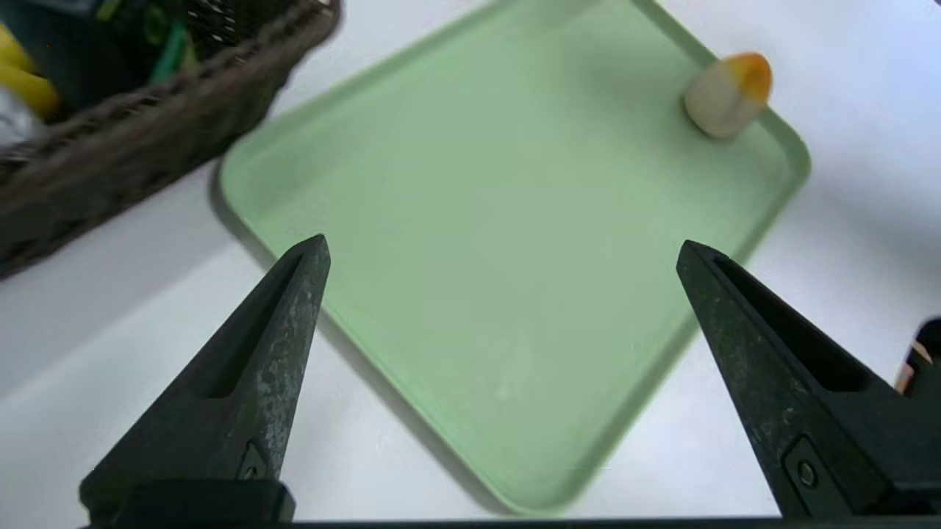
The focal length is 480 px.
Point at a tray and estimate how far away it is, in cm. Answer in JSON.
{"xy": [478, 220], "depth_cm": 29.8}
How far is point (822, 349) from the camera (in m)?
0.09
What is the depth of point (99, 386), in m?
0.22
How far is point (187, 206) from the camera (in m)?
0.26
